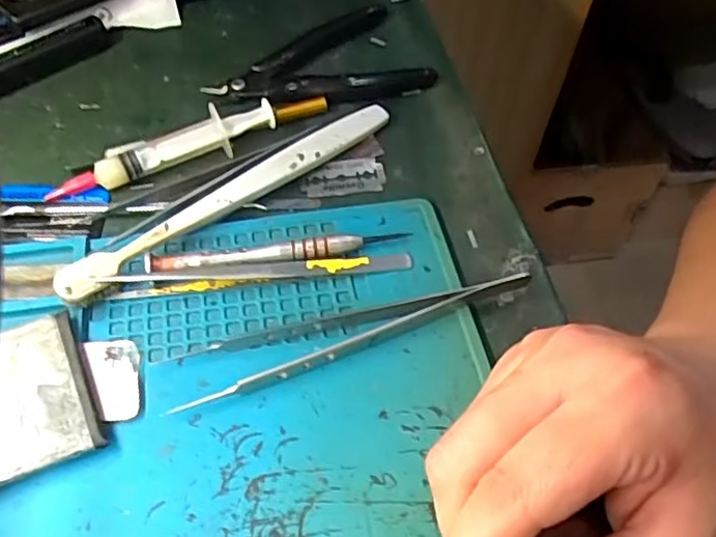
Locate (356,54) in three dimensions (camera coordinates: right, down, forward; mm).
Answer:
(-1, -123, 383)

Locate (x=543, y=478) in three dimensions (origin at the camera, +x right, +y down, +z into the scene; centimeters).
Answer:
(4.7, 5.4, 15.9)

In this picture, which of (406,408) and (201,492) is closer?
(201,492)

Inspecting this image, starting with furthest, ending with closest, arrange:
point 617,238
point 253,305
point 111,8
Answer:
point 617,238
point 111,8
point 253,305

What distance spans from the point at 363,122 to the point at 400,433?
172 millimetres

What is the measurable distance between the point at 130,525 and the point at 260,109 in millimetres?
205

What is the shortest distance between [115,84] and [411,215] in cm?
18.8

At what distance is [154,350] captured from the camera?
0.25 meters

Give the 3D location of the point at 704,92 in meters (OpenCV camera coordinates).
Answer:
(0.629, -0.315, 1.239)

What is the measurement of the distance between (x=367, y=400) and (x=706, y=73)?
129.2 cm

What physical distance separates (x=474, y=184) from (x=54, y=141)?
21.6cm

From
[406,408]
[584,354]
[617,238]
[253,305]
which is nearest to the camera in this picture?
[584,354]

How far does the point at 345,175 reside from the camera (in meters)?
0.32

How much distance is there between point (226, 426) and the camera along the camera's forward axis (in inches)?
9.07

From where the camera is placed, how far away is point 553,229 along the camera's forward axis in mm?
1203

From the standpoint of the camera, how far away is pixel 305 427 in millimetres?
232

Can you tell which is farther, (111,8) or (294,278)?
(111,8)

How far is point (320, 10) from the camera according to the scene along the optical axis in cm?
39.5

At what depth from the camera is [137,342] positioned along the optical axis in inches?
9.92

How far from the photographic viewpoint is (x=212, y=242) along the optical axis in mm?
287

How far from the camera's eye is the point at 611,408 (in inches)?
6.40

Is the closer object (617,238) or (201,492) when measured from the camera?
(201,492)

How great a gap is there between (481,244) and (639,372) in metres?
0.13
